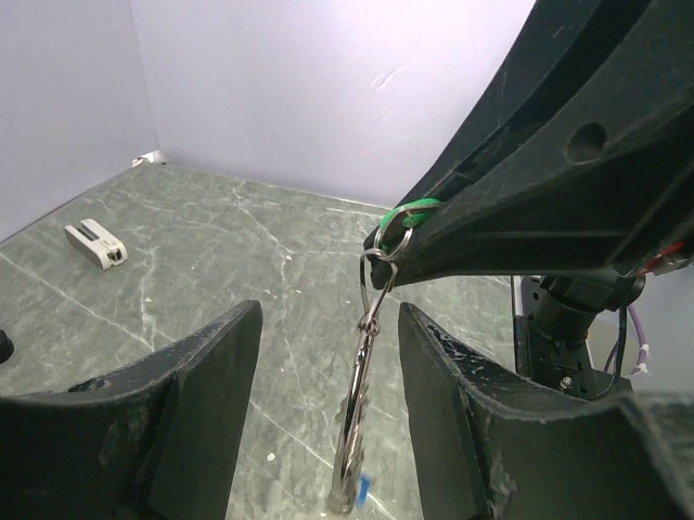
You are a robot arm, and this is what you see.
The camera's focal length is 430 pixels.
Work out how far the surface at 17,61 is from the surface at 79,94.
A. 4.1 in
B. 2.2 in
A
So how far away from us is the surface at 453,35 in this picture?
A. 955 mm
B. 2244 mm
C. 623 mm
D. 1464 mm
C
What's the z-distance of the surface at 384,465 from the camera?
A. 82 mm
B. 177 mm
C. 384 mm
C
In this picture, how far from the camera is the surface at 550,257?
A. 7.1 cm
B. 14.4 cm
B
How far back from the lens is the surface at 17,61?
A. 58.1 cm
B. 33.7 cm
A
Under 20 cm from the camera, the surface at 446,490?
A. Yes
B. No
A
